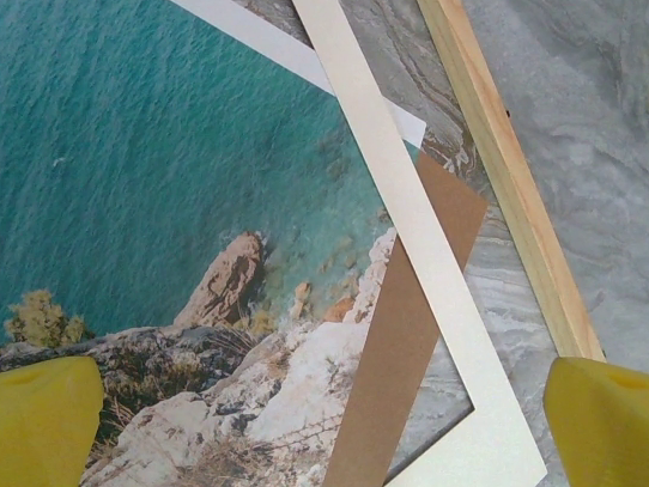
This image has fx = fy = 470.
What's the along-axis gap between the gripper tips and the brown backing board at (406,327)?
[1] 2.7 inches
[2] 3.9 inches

[2] 3.9 inches

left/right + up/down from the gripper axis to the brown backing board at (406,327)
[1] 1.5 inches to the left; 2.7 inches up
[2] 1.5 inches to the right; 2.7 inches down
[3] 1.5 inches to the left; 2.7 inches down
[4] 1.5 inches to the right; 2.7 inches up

[2] 1.5 inches to the right; 2.7 inches down

